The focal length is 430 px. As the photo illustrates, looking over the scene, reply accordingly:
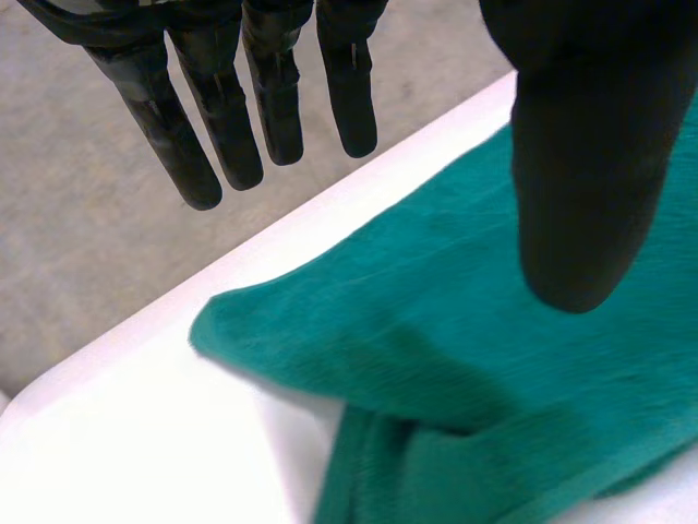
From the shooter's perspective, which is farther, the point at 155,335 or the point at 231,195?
the point at 231,195

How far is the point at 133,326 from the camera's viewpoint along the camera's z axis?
613 millimetres

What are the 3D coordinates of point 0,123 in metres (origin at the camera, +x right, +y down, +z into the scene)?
(-0.446, -0.181, 0.542)

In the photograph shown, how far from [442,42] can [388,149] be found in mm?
211

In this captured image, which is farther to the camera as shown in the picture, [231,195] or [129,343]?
[231,195]

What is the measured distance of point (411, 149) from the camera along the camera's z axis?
68.9 cm

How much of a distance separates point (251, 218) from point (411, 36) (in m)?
0.415

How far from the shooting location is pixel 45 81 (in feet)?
1.803

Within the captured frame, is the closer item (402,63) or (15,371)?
(15,371)

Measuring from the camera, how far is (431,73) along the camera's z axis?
0.758 meters

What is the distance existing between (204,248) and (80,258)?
0.172 meters

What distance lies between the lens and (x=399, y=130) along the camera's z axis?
76.0 centimetres

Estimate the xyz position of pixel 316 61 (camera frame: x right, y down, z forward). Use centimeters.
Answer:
(-5.3, -32.4, 67.7)

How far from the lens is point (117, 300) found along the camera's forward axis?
645 millimetres

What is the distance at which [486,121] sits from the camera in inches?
24.63

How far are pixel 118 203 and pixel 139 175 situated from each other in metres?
0.051

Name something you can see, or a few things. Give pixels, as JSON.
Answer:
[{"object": "towel", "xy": [491, 360]}]

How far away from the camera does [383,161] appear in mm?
713
